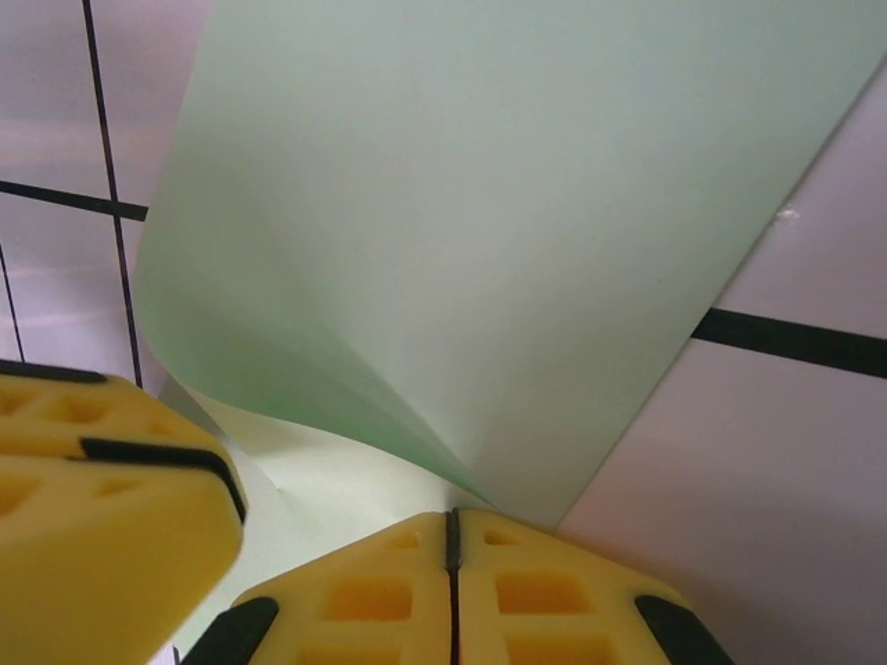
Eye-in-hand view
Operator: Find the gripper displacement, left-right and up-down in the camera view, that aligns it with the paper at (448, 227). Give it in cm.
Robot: For a straight-on approach to the paper at (448, 227), shift the end effector 0.1 cm left and 5.1 cm up.
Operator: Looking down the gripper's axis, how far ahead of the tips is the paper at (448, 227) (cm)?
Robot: Only counting the approach direction, the paper at (448, 227) is forward of the fingertip plane by 1.3 cm.
